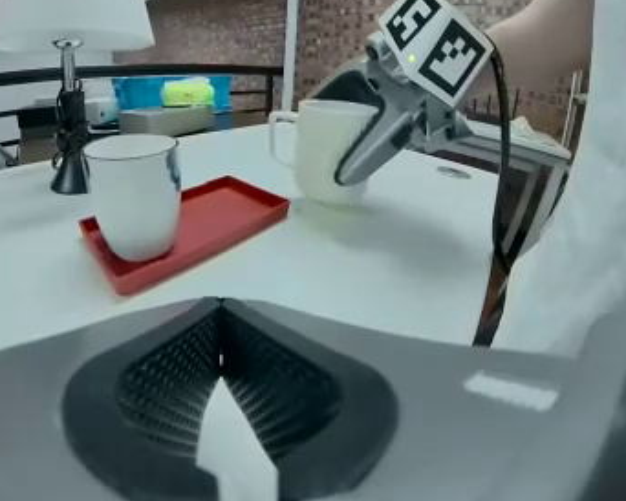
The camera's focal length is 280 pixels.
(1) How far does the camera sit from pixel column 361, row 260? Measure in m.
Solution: I'd estimate 0.27 metres.
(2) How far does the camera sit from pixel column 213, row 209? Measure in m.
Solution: I'd estimate 0.29 metres.
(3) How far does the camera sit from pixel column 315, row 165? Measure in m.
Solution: I'd estimate 0.28 metres.
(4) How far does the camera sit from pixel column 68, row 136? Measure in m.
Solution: I'd estimate 0.23 metres.
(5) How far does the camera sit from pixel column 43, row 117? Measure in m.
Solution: I'd estimate 0.53 metres.
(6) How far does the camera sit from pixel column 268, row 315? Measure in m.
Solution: I'd estimate 0.10 metres.
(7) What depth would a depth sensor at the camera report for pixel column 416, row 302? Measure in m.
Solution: 0.23 metres from the camera.
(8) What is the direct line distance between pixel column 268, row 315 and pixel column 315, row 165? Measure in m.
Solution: My estimate is 0.20 metres.
